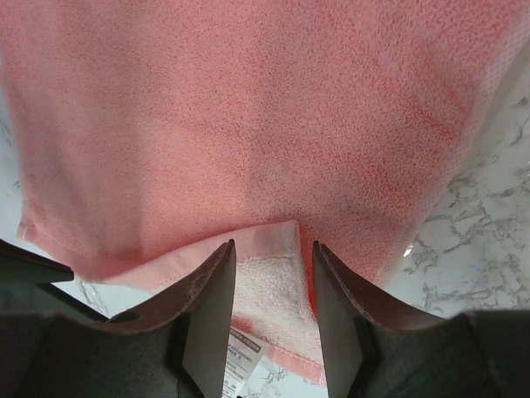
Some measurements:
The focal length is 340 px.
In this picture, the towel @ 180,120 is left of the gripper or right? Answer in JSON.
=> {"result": "left"}
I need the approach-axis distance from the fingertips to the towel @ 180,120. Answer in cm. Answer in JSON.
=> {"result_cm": 5.3}
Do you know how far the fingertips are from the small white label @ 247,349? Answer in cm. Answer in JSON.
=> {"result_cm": 8.6}
